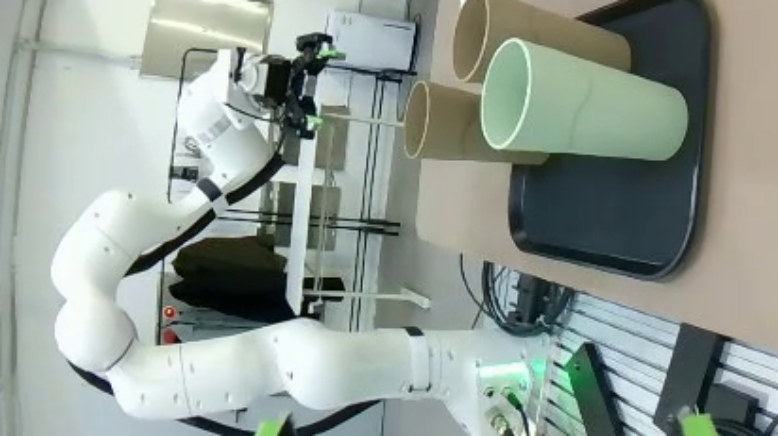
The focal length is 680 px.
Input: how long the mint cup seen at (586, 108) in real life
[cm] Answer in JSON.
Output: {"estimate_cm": 17.3}
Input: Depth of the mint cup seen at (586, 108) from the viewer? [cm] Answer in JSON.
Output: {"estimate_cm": 49.6}
